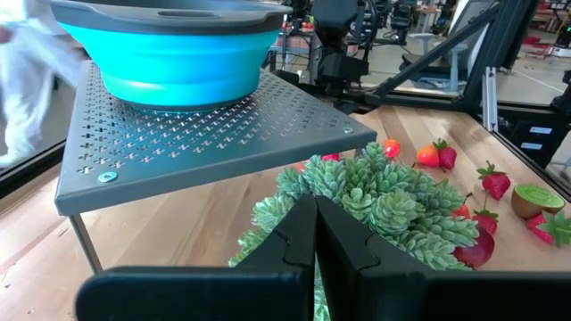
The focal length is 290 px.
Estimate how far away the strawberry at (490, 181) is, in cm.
40.3
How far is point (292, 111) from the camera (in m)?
0.27
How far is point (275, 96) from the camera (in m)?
0.31
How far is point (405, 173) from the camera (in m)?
0.17
